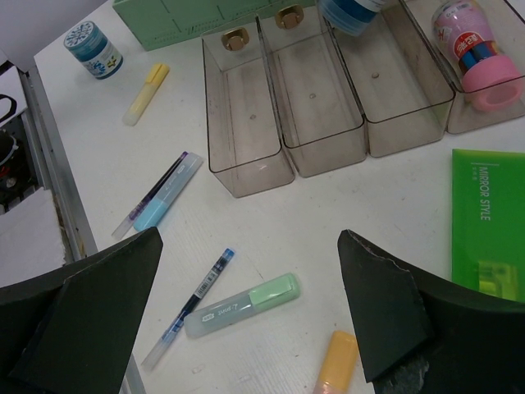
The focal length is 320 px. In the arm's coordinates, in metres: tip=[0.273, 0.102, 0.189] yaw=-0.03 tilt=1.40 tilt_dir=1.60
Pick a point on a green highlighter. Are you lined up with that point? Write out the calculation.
Green highlighter: at (280, 290)
Going straight down, the gripper lands at: (310, 308)
Gap right in the picture ≈ -0.025 m
Gap up in the picture ≈ 0.015 m
Picture right, in the arm's axes = (cos(yaw), sin(yaw)) = (cos(-0.03), sin(-0.03)) = (1.000, -0.030)
Picture up, in the arm's axes = (-sin(yaw), cos(yaw)) = (0.030, 1.000)
Move = gap right * picture right + gap up * picture up = -0.025 * (1.000, -0.030) + 0.015 * (0.030, 1.000) = (-0.025, 0.016) m
Goal = tip + move = (0.273, 0.102) + (-0.025, 0.016) = (0.248, 0.118) m
Distance to move = sqrt((-0.025)^2 + 0.016^2) = 0.030 m
Lined up (within 0.02 m)? 0.030 >= 0.02, so no
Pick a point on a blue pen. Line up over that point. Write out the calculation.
Blue pen: at (162, 344)
Going straight down, the gripper lands at: (310, 308)
Gap right in the picture ≈ -0.152 m
Gap up in the picture ≈ -0.028 m
Picture right, in the arm's axes = (cos(yaw), sin(yaw)) = (cos(-0.03), sin(-0.03)) = (1.000, -0.030)
Picture up, in the arm's axes = (-sin(yaw), cos(yaw)) = (0.030, 1.000)
Move = gap right * picture right + gap up * picture up = -0.152 * (1.000, -0.030) + (-0.028) * (0.030, 1.000) = (-0.153, -0.023) m
Goal = tip + move = (0.273, 0.102) + (-0.153, -0.023) = (0.120, 0.079) m
Distance to move = sqrt((-0.153)^2 + (-0.023)^2) = 0.155 m
Lined up already (within 0.02 m)? 0.155 >= 0.02, so no
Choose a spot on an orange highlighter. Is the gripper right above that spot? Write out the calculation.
Orange highlighter: at (336, 373)
Going straight down, the gripper lands at: (310, 308)
Gap right in the picture ≈ 0.020 m
Gap up in the picture ≈ -0.052 m
Picture right, in the arm's axes = (cos(yaw), sin(yaw)) = (cos(-0.03), sin(-0.03)) = (1.000, -0.030)
Picture up, in the arm's axes = (-sin(yaw), cos(yaw)) = (0.030, 1.000)
Move = gap right * picture right + gap up * picture up = 0.020 * (1.000, -0.030) + (-0.052) * (0.030, 1.000) = (0.018, -0.053) m
Goal = tip + move = (0.273, 0.102) + (0.018, -0.053) = (0.291, 0.049) m
Distance to move = sqrt(0.018^2 + (-0.053)^2) = 0.056 m
Lined up (within 0.02 m)? 0.056 >= 0.02, so no
